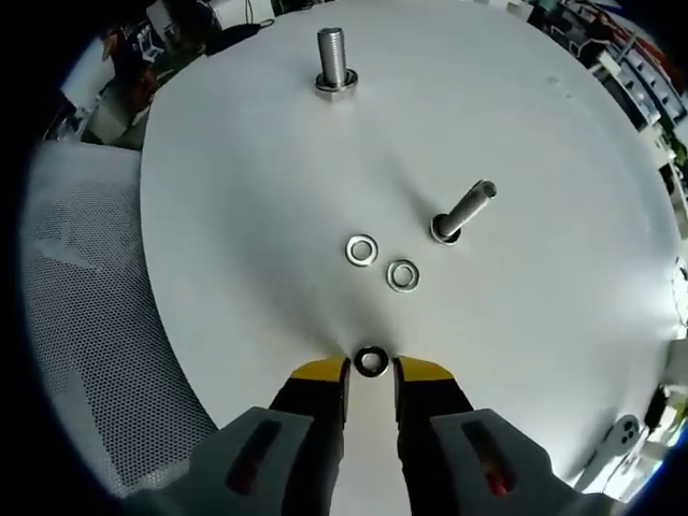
[INFO] required jaw opening for the washer located at column 361, row 239: 0.018 m
